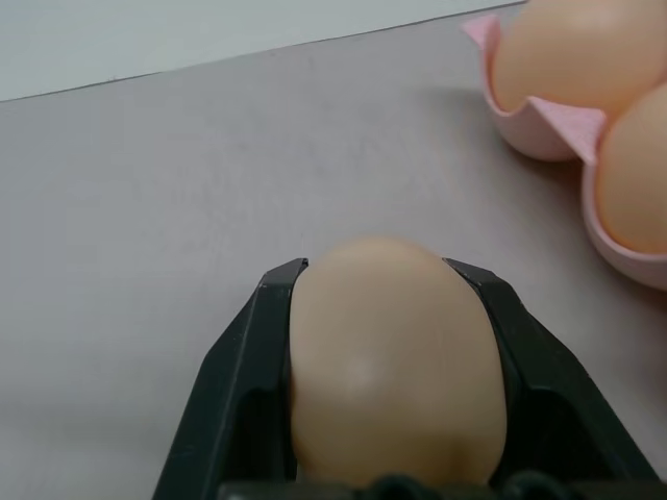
(1) Camera distance of the surface at (593, 19)?
Solution: 8.8 cm
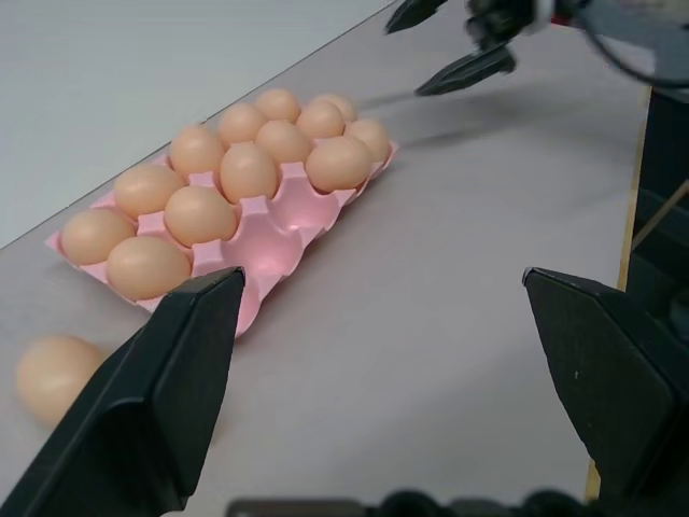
(2) Camera distance of the surface at (199, 233)?
Solution: 25.5 cm
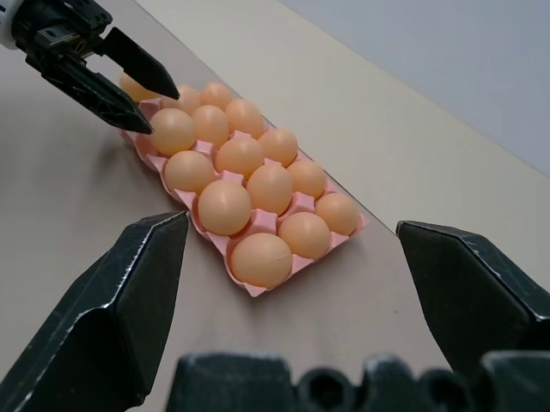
(3) Camera distance of the surface at (428, 273)?
Solution: 8.6 cm
